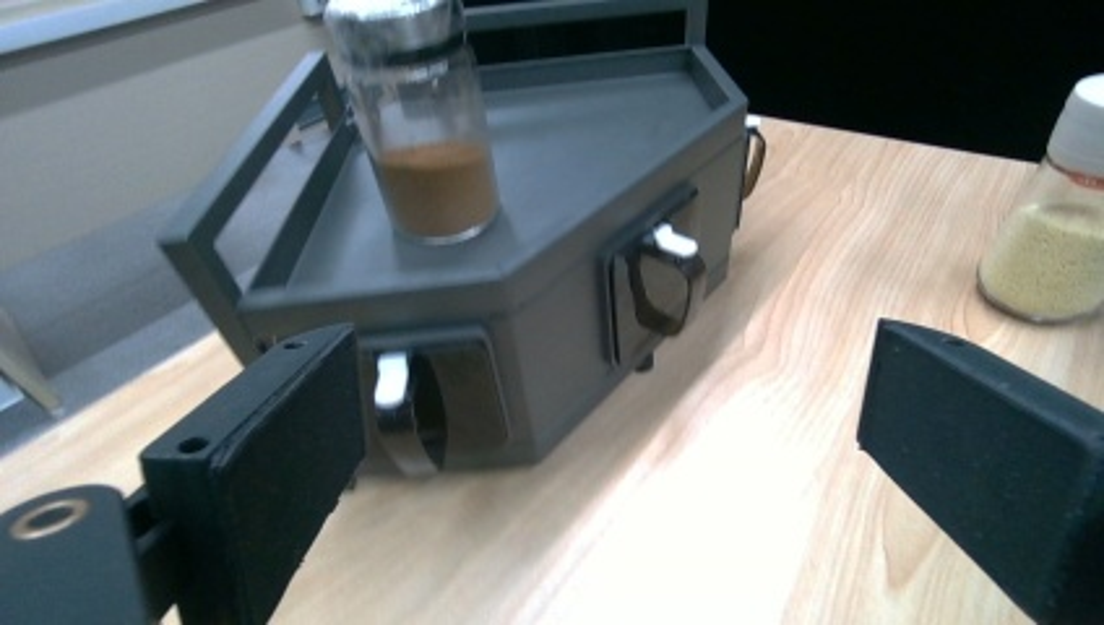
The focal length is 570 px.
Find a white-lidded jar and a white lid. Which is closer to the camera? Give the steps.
White-lidded jar: at (404, 50), depth ≈ 25.5 cm
White lid: at (1074, 149), depth ≈ 32.7 cm
Compare the depths: 25.5 < 32.7
Closer: white-lidded jar
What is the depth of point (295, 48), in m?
1.667
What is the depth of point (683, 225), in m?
0.341
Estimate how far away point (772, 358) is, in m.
0.393
